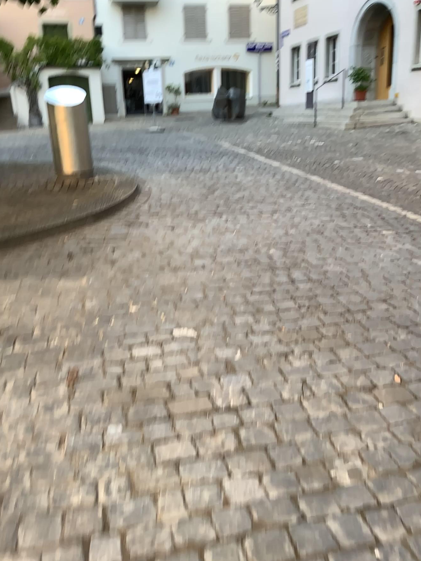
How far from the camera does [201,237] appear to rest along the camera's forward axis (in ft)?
15.0

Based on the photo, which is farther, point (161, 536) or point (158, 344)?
point (158, 344)

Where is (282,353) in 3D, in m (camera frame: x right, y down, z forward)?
(0.38, 0.39, 2.68)

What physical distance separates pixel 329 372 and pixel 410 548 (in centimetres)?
101

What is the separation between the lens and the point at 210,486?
5.85 feet

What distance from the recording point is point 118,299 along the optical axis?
10.8ft

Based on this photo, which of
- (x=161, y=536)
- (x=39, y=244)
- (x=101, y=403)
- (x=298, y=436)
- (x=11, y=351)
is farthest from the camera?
(x=39, y=244)

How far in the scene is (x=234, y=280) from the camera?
3.64 metres

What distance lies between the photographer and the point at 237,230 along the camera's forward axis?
4794 millimetres

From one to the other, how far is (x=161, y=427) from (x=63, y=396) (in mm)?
493

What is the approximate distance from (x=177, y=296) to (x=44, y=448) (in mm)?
1559

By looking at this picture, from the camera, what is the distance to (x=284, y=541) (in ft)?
5.19

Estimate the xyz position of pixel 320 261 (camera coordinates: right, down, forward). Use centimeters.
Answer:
(88, -16, 406)

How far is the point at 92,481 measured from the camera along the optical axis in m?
1.78

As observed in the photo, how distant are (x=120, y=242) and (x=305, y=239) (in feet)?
5.45

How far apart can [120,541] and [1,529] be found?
1.25 ft

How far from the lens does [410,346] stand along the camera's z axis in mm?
2805

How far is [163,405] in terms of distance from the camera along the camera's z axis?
2.22 meters

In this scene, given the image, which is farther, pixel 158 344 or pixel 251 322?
pixel 251 322

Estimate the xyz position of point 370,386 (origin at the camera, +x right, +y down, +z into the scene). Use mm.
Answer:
(758, 505, 2416)

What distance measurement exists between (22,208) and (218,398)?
3323 millimetres

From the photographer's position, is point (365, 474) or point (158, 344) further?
point (158, 344)

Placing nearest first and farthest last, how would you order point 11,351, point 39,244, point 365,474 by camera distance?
point 365,474, point 11,351, point 39,244
